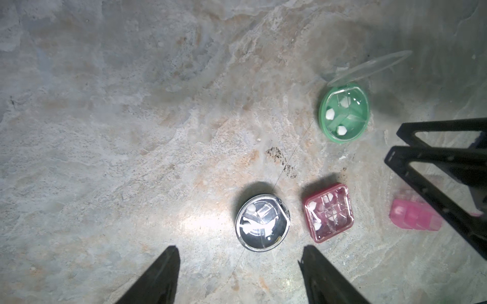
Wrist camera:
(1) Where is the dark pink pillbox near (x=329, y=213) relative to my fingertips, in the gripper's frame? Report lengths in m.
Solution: 0.126 m right; 0.092 m down; 0.120 m forward
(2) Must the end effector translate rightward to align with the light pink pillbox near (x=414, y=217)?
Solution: Yes
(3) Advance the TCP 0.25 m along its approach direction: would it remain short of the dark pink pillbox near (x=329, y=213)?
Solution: No
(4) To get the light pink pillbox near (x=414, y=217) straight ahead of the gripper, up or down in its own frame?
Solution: Down
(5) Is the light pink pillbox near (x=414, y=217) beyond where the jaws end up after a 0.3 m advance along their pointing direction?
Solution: No
